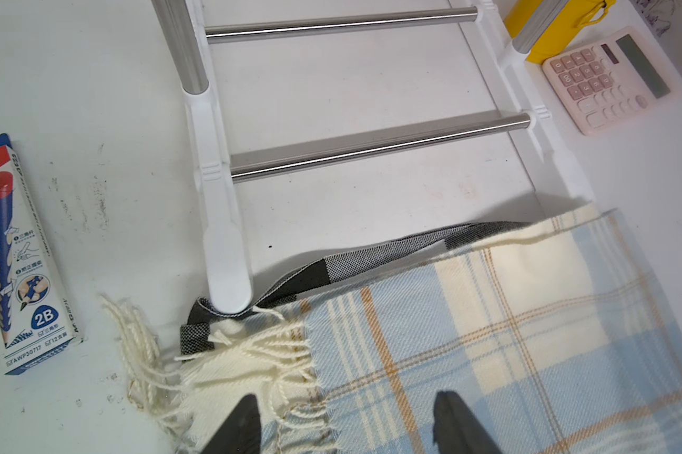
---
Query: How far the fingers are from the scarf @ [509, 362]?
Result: The fingertips are 10.9 in from the scarf @ [509, 362].
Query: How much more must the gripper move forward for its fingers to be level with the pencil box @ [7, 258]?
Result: About 6.9 in along the axis.
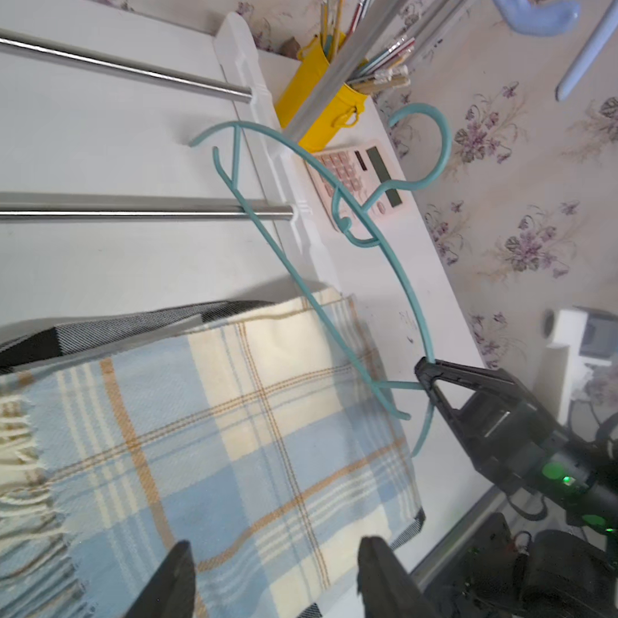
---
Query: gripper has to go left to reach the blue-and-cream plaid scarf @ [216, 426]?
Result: Yes.
